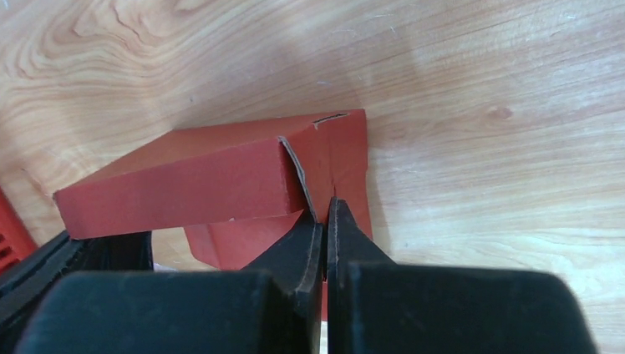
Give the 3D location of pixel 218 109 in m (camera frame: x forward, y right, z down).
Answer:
(0.206, -0.054, -0.039)

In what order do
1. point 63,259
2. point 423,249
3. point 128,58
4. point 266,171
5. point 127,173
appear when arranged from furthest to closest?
1. point 128,58
2. point 423,249
3. point 63,259
4. point 127,173
5. point 266,171

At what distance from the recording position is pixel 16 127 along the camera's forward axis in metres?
0.295

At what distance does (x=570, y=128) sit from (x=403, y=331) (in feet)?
0.492

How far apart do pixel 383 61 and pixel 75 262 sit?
16.1 cm

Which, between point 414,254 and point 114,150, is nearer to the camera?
point 414,254

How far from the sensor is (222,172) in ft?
0.386

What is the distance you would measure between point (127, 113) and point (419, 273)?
9.74 inches

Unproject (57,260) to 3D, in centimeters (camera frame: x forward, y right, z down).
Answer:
(15.8, -11.0, 3.6)

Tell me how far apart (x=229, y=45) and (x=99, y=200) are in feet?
0.317

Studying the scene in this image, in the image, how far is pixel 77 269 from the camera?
6.28 inches

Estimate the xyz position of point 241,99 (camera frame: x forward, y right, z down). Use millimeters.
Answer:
(197, -39, -43)

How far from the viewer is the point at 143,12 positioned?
0.644 ft

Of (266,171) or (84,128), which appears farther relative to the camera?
(84,128)

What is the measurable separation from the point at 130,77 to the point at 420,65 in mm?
173

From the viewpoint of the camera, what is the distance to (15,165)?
0.322 m

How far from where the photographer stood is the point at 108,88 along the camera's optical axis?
23.3 centimetres

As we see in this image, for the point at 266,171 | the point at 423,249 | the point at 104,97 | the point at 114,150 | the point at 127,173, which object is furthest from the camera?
the point at 114,150

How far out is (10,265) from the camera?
35.5 cm

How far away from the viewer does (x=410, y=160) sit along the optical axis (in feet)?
0.571

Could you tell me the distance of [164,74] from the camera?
0.210 meters

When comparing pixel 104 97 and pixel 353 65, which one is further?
pixel 104 97
